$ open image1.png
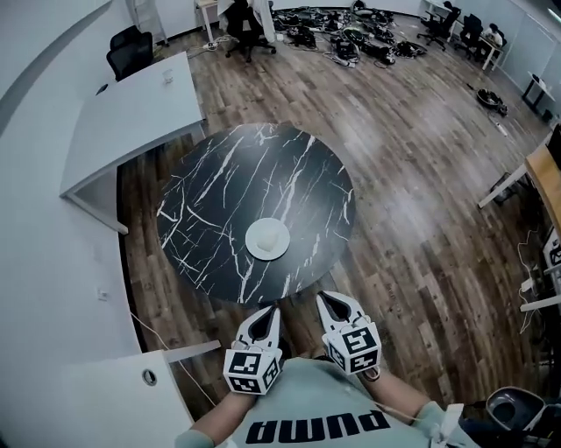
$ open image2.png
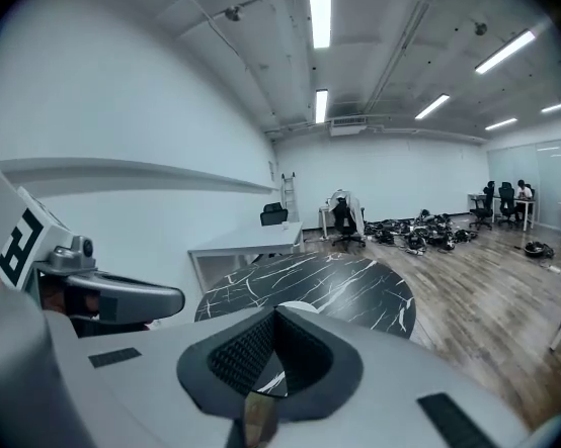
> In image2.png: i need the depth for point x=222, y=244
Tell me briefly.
1.30m or so.
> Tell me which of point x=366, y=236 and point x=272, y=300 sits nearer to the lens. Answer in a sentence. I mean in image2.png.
Point x=272, y=300 sits closer.
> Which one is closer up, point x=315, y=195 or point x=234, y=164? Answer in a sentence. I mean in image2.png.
Point x=234, y=164 sits closer.
